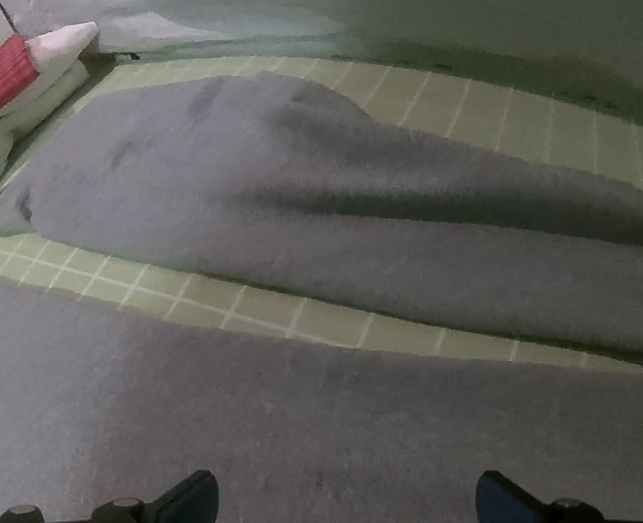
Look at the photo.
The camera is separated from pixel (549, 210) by 11 inches.
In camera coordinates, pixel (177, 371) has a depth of 10 inches.
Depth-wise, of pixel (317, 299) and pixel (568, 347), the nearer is pixel (568, 347).
